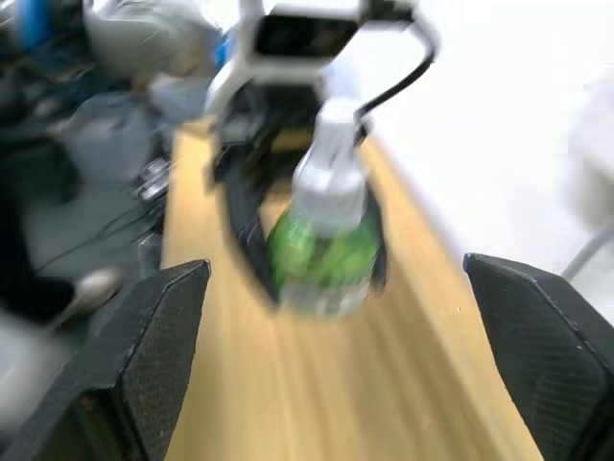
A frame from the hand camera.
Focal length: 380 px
A string stretched from the spot at pixel (315, 400) to the spot at pixel (321, 121) would measure 23.1 cm.
The actual distance between the spot at pixel (520, 321) and the spot at pixel (245, 164) is close to 12.9 cm.
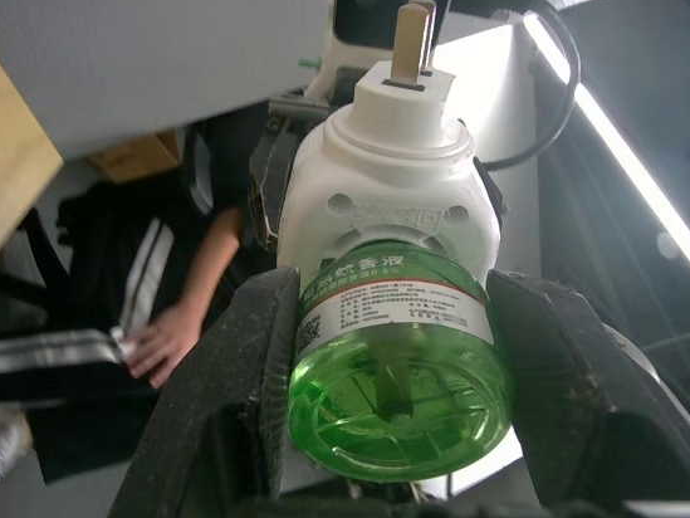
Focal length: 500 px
A string stretched from the spot at pixel (184, 262) to the spot at pixel (308, 221) would measure 87.3 cm.
The actual distance between the spot at pixel (515, 327) and the spot at pixel (44, 34) is close to 72.7 cm.
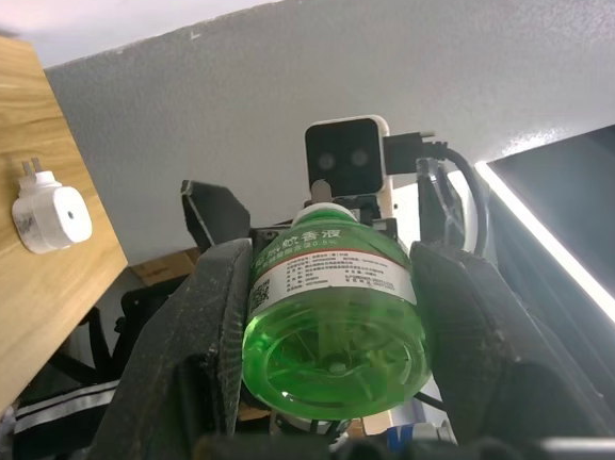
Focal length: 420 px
A string stretched from the spot at pixel (27, 88) to the spot at pixel (375, 124) would measure 40.1 cm.
The actual distance between the spot at pixel (205, 377) and the spot at pixel (309, 133) is close to 18.9 cm.
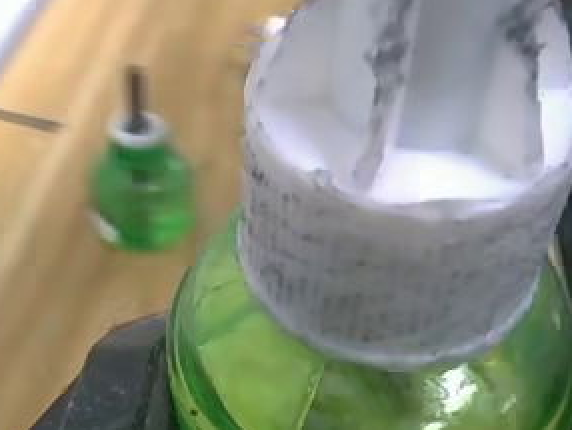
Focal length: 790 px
A string stretched from the spot at pixel (149, 185) to the spot at pixel (137, 389) would measure 25.4 cm.
The actual distance between the spot at pixel (173, 187) and the spot at pixel (363, 373) is close to 27.0 cm.
